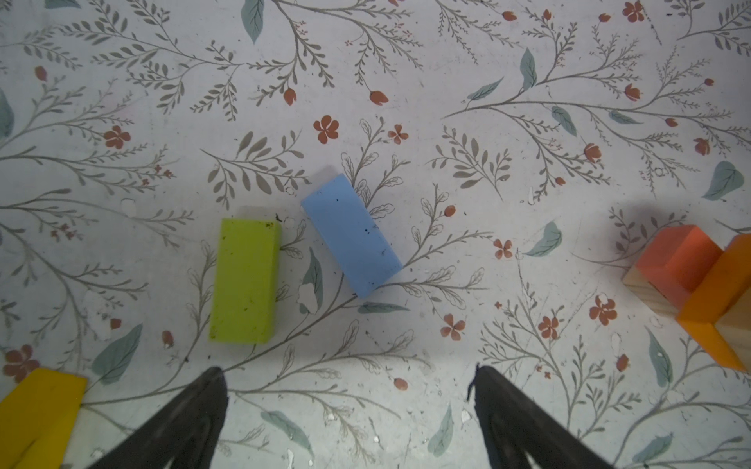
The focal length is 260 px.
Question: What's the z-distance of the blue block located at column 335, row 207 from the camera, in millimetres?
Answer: 146 mm.

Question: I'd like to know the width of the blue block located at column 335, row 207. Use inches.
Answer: 1.1 in.

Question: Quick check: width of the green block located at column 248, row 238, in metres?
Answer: 0.031 m.

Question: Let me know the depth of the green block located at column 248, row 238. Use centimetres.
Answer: 14.1 cm.

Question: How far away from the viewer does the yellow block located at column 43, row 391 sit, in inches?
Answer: 5.3 in.

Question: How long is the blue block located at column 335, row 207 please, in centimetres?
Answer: 5.9 cm.

